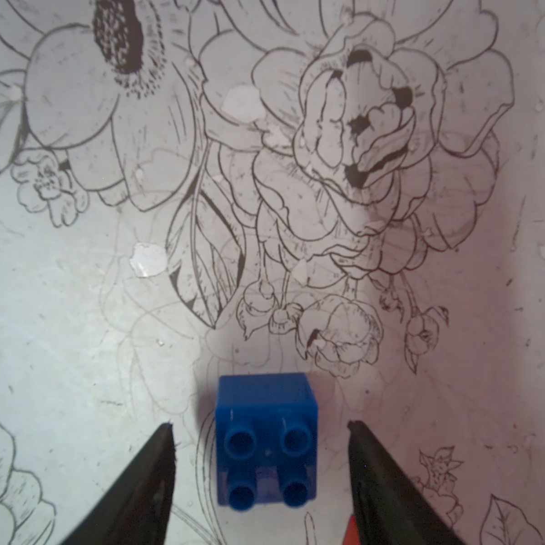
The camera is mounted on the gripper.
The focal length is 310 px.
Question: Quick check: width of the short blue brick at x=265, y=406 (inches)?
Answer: about 1.2 in

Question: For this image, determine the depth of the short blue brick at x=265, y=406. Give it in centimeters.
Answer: about 9.1 cm

